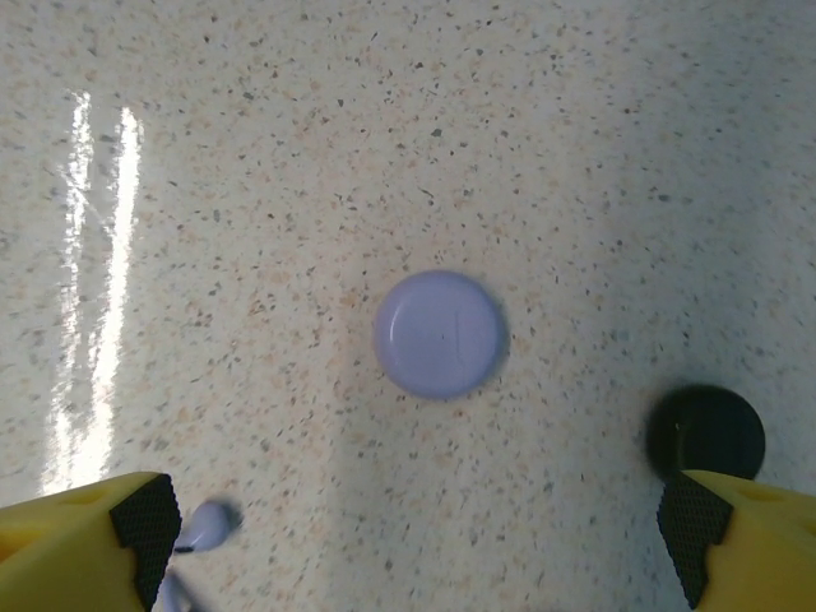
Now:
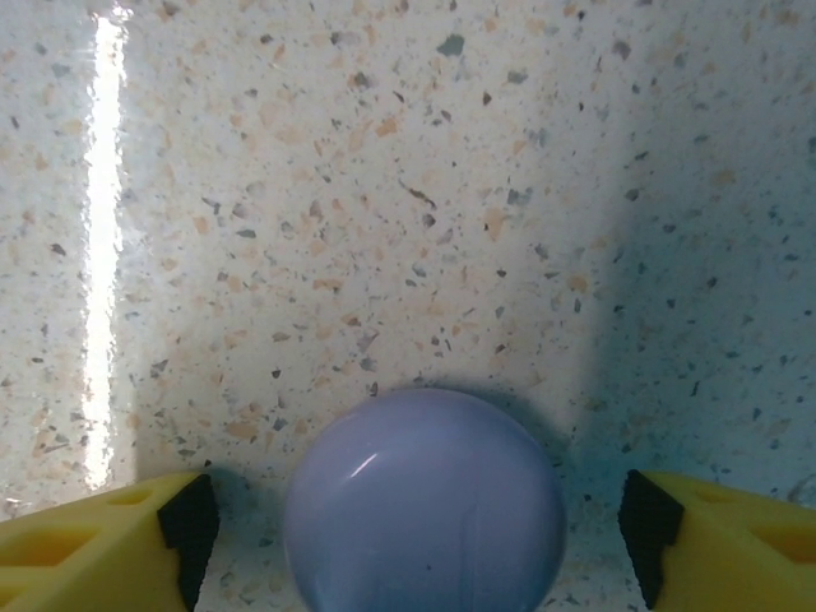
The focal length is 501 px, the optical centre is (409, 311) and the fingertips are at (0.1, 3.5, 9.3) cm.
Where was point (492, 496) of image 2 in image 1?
[466, 306]
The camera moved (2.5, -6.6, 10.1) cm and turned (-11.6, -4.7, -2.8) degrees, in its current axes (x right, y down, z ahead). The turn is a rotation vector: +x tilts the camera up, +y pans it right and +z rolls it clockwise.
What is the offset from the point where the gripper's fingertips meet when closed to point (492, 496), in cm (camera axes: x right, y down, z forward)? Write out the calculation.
Match in image 1: (466, 306)
Lens distortion: small
Without the rotation = (466, 306) rotated by (11.6, 4.7, 2.8) degrees = (513, 206)
Shift in y = 206 - 496 = -290 px
Pixels from centre = 206 - 311 = -105 px
Depth = (focal length × move down - pixels from centre × move ahead) / shift = (501 × (-6.6) - (-105) × 10.1) / (-290) = (-3306.6 - (-1060.5)) / (-290) = -2246.1 / (-290) = 7.7 cm
Right of the camera = (x - centre x) × depth / focal length = (492 - 409) × 7.7 / 501 = 1.3 cm
Down from the camera = (y - centre y) × depth / focal length = (496 - 311) × 7.7 / 501 = 2.8 cm
Offset = (right, down, depth) - fingertips = (1.3, 2.8, 7.7) - (0.1, 3.5, 9.3) = (1.2, -0.7, -1.6) cm
Would the fingertips close on that exact spot? maybe
